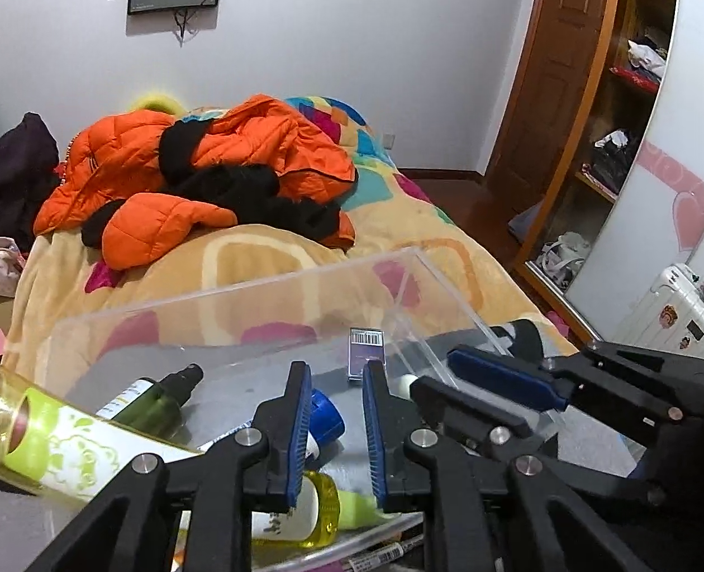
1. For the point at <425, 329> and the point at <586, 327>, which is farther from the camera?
the point at <586, 327>
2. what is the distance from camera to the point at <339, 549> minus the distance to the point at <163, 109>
-114.9 cm
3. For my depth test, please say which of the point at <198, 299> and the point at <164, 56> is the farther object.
the point at <164, 56>
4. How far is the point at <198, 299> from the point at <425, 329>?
16.2 cm
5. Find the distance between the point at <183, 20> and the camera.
102.2 cm
